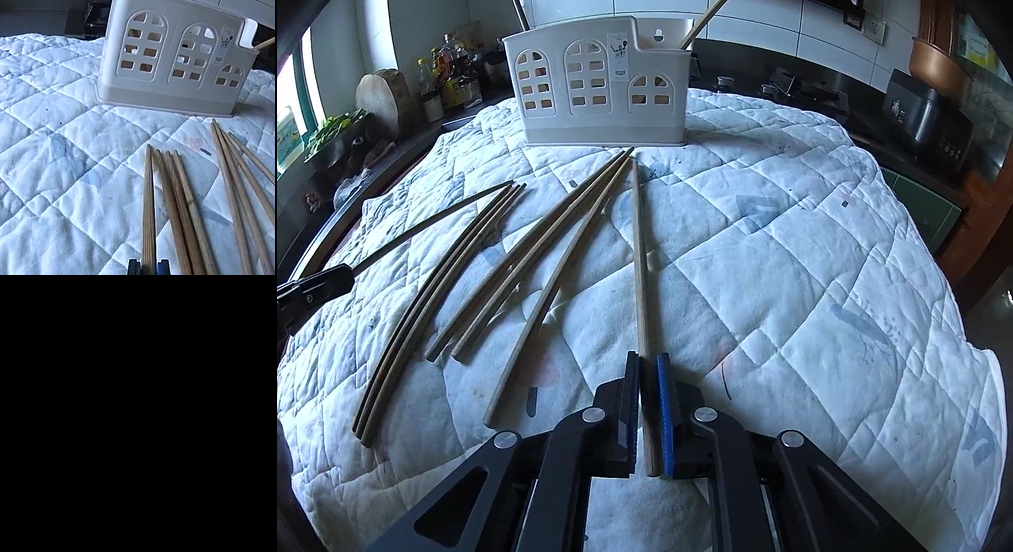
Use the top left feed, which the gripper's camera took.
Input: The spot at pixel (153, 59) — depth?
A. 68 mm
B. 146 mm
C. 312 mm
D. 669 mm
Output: C. 312 mm
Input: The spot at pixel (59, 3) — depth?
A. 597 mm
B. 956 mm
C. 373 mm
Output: B. 956 mm
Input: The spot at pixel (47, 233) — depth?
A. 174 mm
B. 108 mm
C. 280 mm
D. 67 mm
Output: A. 174 mm
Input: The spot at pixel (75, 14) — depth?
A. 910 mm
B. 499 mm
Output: A. 910 mm
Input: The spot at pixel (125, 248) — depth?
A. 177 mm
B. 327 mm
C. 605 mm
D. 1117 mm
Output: A. 177 mm
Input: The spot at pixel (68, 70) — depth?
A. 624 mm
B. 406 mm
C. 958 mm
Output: B. 406 mm
